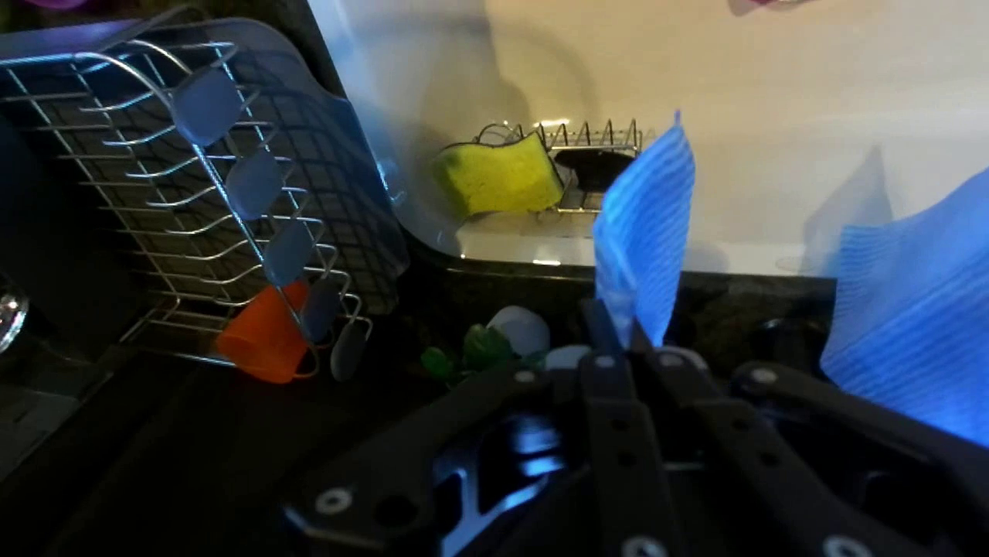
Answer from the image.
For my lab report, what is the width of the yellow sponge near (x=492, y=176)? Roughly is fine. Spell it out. Six centimetres
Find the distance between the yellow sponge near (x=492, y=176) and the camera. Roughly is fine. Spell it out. Fifty-four centimetres
